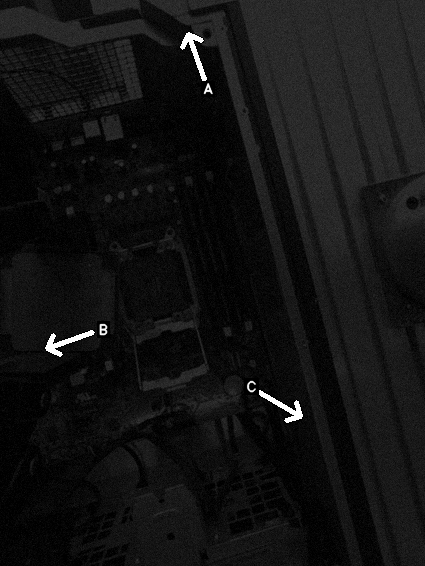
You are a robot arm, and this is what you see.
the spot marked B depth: 6 inches
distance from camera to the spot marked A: 8 inches
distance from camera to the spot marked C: 11 inches
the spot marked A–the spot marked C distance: 11 inches
